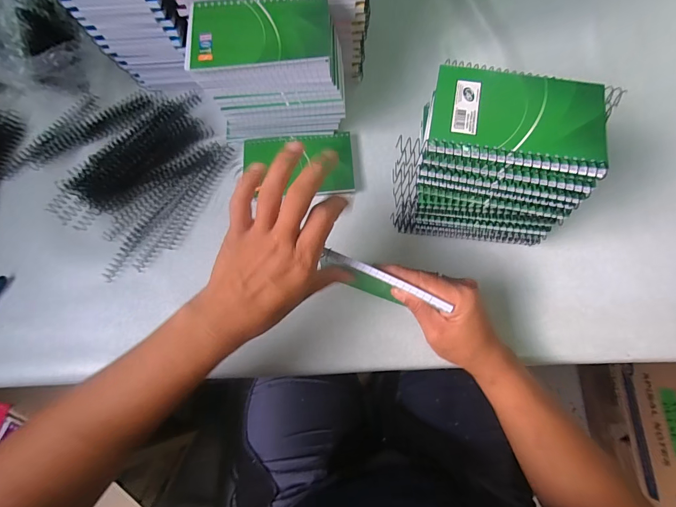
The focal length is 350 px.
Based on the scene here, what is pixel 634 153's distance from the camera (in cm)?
40.5

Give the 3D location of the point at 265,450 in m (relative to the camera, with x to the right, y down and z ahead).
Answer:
(-0.093, 0.253, 0.451)

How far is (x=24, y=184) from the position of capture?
1.436 feet

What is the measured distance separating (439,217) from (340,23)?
23.5cm

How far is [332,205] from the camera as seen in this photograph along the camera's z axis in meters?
0.262

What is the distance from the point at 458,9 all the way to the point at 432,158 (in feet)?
1.243

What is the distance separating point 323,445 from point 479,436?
195 millimetres

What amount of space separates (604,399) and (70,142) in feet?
4.207

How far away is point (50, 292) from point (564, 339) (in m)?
0.557

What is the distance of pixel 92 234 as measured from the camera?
0.406m

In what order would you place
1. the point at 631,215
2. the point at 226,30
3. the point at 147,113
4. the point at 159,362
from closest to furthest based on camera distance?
1. the point at 159,362
2. the point at 226,30
3. the point at 631,215
4. the point at 147,113

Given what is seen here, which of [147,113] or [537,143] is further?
[147,113]

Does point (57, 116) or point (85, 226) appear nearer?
point (85, 226)

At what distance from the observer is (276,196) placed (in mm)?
248

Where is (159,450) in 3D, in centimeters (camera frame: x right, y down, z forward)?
(-30.6, 34.1, 61.4)

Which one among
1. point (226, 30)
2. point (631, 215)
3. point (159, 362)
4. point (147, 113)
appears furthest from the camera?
point (147, 113)

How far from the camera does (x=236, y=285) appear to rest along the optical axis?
10.13 inches

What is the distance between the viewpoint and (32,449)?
0.726 ft

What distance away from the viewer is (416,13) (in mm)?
502

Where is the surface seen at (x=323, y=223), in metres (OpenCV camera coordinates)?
(-0.010, -0.022, 0.258)

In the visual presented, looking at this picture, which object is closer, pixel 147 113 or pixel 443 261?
pixel 443 261

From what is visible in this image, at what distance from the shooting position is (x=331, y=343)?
36.3 cm

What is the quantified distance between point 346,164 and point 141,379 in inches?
11.51
